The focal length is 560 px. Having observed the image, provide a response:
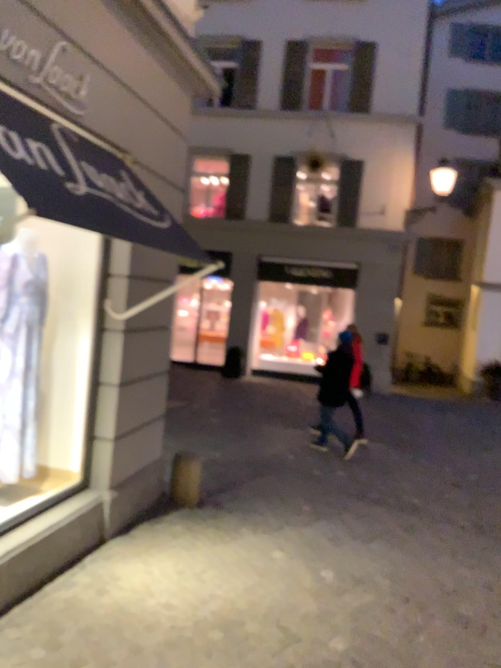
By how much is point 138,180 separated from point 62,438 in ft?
6.52

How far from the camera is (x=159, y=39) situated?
165 inches

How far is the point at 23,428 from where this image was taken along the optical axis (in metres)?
3.68

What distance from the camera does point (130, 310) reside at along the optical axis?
14.0ft

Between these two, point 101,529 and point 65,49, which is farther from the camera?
point 101,529

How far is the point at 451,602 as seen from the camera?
3.78 meters

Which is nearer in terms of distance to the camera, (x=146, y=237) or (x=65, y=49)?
(x=146, y=237)

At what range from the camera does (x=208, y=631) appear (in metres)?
3.12

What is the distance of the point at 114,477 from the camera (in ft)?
14.2

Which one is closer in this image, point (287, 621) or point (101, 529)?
point (287, 621)

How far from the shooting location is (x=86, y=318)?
419cm

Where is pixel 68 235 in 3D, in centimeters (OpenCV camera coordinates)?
(-134, -68, 416)

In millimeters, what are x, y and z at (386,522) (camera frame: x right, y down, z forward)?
(1199, 1713, 4941)

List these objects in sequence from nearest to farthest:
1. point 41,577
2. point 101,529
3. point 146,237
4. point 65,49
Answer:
point 146,237
point 65,49
point 41,577
point 101,529

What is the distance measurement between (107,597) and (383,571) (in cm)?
199

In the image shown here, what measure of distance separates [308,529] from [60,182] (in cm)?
352

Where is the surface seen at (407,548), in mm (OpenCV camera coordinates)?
(1258, 1767, 4496)

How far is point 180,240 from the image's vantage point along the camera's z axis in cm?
315

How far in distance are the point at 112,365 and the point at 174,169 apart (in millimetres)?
1637

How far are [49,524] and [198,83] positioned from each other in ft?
11.4

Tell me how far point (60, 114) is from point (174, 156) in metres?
1.45

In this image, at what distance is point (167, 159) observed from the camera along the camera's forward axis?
171 inches

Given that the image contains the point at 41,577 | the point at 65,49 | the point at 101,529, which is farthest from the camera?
the point at 101,529
